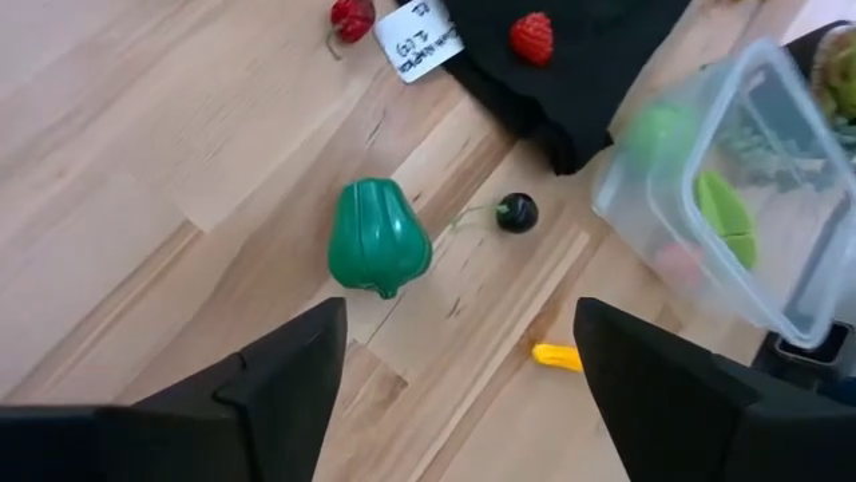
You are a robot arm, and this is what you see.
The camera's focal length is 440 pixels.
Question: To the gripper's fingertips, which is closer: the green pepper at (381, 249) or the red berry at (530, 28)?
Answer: The green pepper

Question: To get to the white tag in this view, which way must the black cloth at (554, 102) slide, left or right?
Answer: Left

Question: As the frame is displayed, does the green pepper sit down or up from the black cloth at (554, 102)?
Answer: Down

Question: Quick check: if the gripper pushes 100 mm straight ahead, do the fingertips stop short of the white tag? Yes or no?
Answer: Yes

